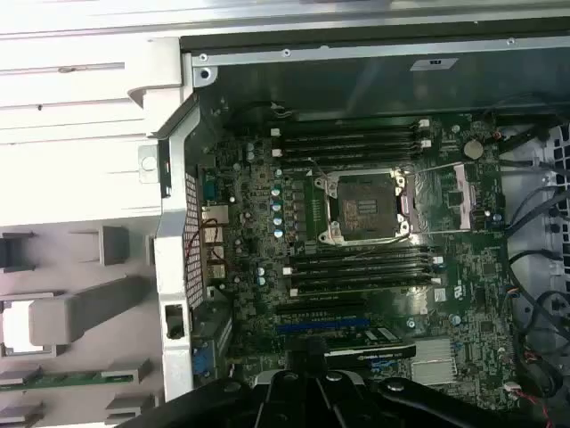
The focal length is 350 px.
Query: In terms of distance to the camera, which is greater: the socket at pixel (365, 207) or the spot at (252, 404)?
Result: The socket at pixel (365, 207)
